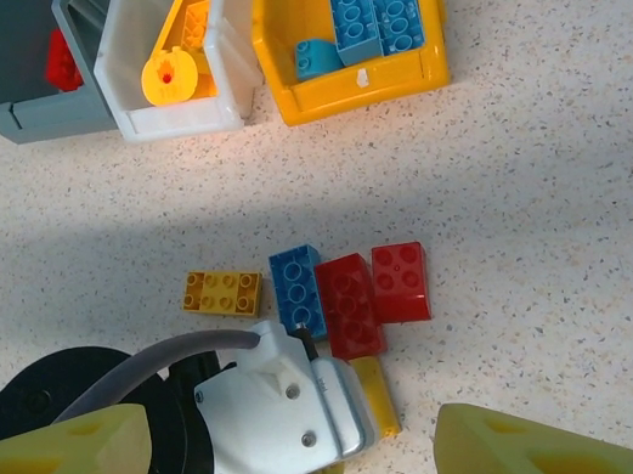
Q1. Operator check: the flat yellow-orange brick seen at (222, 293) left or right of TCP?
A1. left

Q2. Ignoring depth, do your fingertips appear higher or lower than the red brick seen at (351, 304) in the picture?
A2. lower

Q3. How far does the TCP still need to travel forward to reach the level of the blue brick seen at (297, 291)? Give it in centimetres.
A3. 21.2

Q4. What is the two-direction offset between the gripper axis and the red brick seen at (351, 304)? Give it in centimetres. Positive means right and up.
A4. [4.2, -9.6]

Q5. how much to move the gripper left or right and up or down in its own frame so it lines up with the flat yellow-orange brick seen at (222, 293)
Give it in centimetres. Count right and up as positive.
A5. [-4.7, -11.3]

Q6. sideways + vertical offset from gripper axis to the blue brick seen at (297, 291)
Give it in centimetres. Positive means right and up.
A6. [0.7, -9.7]

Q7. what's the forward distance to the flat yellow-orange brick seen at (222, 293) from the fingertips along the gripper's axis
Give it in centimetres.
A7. 23.4

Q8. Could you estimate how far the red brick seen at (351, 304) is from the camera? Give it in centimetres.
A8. 30.9

